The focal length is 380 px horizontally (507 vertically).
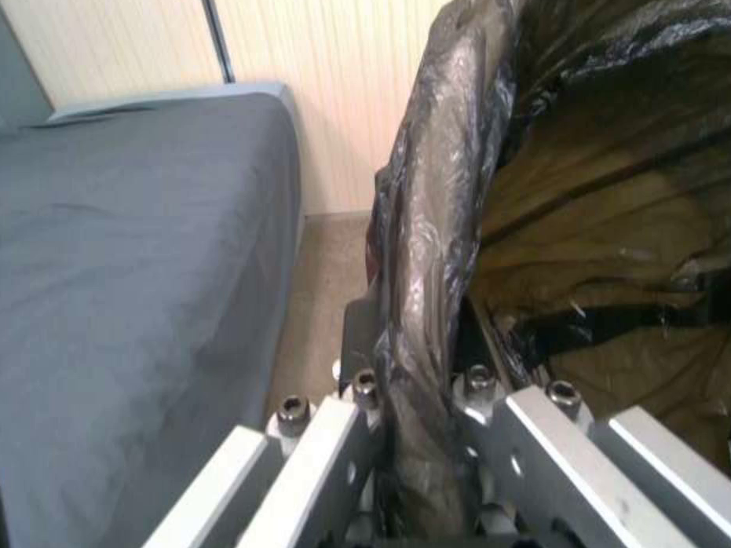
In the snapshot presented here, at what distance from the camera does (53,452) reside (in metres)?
0.296

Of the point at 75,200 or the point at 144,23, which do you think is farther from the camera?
the point at 144,23

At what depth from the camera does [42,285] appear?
43.5 centimetres

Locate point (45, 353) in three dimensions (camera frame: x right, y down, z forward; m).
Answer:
(-0.306, 0.057, 0.365)

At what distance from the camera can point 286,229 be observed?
2.248 feet

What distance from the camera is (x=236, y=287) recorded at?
1.528ft

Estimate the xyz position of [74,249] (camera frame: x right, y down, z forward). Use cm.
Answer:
(-36.0, -2.3, 47.4)

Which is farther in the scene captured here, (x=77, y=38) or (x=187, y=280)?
(x=77, y=38)

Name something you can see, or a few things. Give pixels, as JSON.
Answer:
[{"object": "dark bag", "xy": [419, 249]}]

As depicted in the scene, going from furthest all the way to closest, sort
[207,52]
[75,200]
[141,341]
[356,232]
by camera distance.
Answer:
[356,232] → [207,52] → [75,200] → [141,341]

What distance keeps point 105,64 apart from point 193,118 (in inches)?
12.23

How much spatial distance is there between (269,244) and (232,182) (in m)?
0.090

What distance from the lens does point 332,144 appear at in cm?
89.6

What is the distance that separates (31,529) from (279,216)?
1.449 ft

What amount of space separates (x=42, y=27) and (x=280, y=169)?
595 millimetres

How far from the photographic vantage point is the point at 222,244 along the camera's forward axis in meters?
0.468

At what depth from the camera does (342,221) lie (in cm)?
97.9

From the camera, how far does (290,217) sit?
710 millimetres
